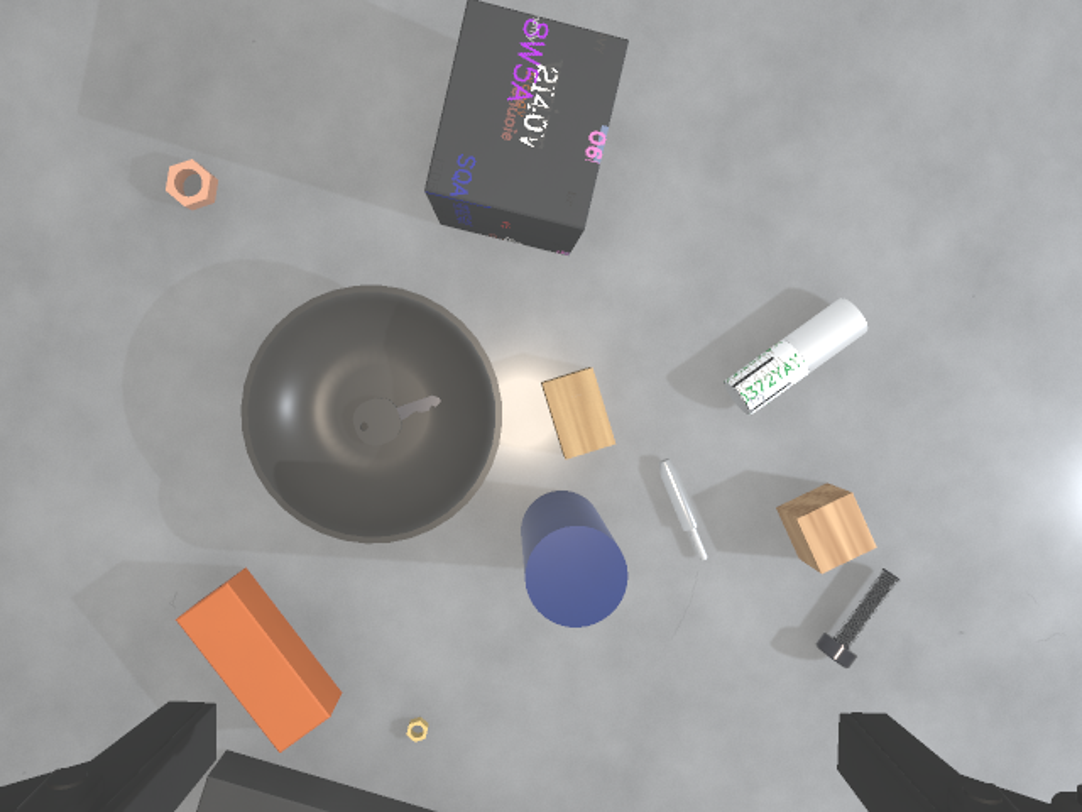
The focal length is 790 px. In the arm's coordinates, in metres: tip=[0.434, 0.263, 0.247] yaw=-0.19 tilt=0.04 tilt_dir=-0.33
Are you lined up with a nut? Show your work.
Nut: at (418, 735)
Going straight down, the gripper lands at: (512, 487)
Offset right in the image ~ -0.045 m
Offset up in the image ~ -0.126 m
Image right, in the arm's axes = (cos(yaw), sin(yaw)) = (cos(-0.19), sin(-0.19)) = (0.982, -0.189)
Image up, in the arm's axes = (-sin(yaw), cos(yaw)) = (0.189, 0.982)
Move = offset right * image right + offset up * image up = -0.045 * (0.982, -0.189) + (-0.126) * (0.189, 0.982) = (-0.068, -0.115) m
Target = tip + move = (0.434, 0.263) + (-0.068, -0.115) = (0.366, 0.148) m
Distance to move = sqrt((-0.068)**2 + (-0.115)**2) = 0.134 m
Lined up (within 0.02 m)? 0.134 >= 0.02, so no
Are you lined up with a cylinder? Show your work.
Cylinder: at (570, 560)
Going straight down, the gripper lands at: (512, 487)
Offset right in the image ~ 0.022 m
Offset up in the image ~ -0.015 m
Image right, in the arm's axes = (cos(yaw), sin(yaw)) = (cos(-0.19), sin(-0.19)) = (0.982, -0.189)
Image up, in the arm's axes = (-sin(yaw), cos(yaw)) = (0.189, 0.982)
Move = offset right * image right + offset up * image up = 0.022 * (0.982, -0.189) + (-0.015) * (0.189, 0.982) = (0.019, -0.019) m
Target = tip + move = (0.434, 0.263) + (0.019, -0.019) = (0.453, 0.244) m
Distance to move = sqrt(0.019**2 + (-0.019)**2) = 0.027 m
Lined up (within 0.02 m)? 0.027 >= 0.02, so no
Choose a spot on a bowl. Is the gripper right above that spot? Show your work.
Bowl: at (355, 369)
Going straight down, the gripper lands at: (512, 487)
Offset right in the image ~ -0.077 m
Offset up in the image ~ 0.057 m
Image right, in the arm's axes = (cos(yaw), sin(yaw)) = (cos(-0.19), sin(-0.19)) = (0.982, -0.189)
Image up, in the arm's axes = (-sin(yaw), cos(yaw)) = (0.189, 0.982)
Move = offset right * image right + offset up * image up = -0.077 * (0.982, -0.189) + 0.057 * (0.189, 0.982) = (-0.065, 0.071) m
Target = tip + move = (0.434, 0.263) + (-0.065, 0.071) = (0.369, 0.334) m
Distance to move = sqrt((-0.065)**2 + 0.071**2) = 0.096 m
Lined up (within 0.02 m)? 0.096 >= 0.02, so no
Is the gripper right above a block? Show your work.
Block: at (579, 413)
Going straight down, the gripper lands at: (512, 487)
Offset right in the image ~ 0.030 m
Offset up in the image ~ 0.039 m
Image right, in the arm's axes = (cos(yaw), sin(yaw)) = (cos(-0.19), sin(-0.19)) = (0.982, -0.189)
Image up, in the arm's axes = (-sin(yaw), cos(yaw)) = (0.189, 0.982)
Move = offset right * image right + offset up * image up = 0.030 * (0.982, -0.189) + 0.039 * (0.189, 0.982) = (0.037, 0.033) m
Target = tip + move = (0.434, 0.263) + (0.037, 0.033) = (0.471, 0.296) m
Distance to move = sqrt(0.037**2 + 0.033**2) = 0.050 m
Lined up (within 0.02 m)? 0.050 >= 0.02, so no
